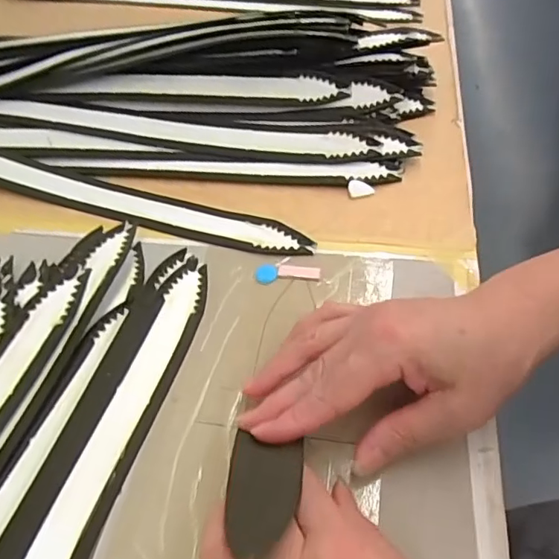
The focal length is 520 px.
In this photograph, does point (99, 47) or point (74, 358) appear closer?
point (74, 358)

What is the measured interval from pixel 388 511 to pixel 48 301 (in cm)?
23.9

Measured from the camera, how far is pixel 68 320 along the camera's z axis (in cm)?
32.9

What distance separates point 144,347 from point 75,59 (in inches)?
12.64

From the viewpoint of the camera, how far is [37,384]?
307 millimetres

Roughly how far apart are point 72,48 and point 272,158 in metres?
0.230

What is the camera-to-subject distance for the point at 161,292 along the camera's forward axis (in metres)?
0.350

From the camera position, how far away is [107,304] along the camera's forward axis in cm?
35.4

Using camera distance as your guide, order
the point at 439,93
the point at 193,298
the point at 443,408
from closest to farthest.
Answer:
the point at 443,408
the point at 193,298
the point at 439,93

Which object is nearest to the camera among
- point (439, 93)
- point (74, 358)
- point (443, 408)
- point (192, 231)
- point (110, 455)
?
point (443, 408)

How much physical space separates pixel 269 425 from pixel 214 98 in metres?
0.319

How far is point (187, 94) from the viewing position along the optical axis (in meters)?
0.477

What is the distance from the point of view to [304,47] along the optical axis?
469mm

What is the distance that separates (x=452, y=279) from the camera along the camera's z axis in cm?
36.9

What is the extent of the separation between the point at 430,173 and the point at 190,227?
0.203 meters

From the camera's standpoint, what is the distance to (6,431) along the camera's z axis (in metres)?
0.289

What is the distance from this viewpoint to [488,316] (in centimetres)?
27.1

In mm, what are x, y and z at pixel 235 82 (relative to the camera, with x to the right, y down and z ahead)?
(-40, -180, 475)

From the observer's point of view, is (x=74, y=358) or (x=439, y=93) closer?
(x=74, y=358)

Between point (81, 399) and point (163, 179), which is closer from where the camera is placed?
point (81, 399)

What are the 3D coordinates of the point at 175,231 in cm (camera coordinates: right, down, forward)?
(-8.2, -3.8, 41.1)

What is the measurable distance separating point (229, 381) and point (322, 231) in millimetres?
141

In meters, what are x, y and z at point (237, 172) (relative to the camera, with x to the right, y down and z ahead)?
(-0.036, -0.091, 0.444)
